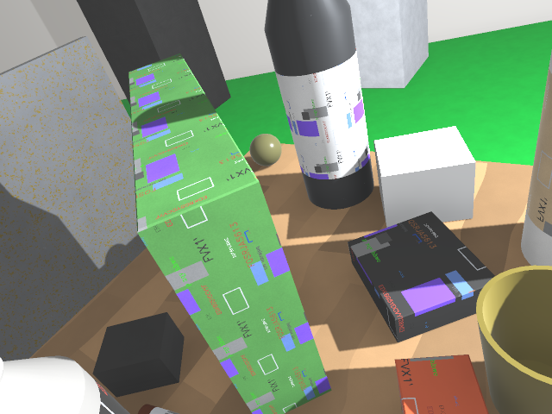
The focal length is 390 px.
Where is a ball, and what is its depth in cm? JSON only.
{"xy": [266, 149], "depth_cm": 50.1}
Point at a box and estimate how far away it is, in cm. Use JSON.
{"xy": [218, 241], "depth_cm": 17.4}
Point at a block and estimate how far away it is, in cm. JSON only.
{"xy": [140, 355], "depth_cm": 29.1}
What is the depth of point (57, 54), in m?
0.65
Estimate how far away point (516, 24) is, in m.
2.42
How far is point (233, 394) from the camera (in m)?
0.29
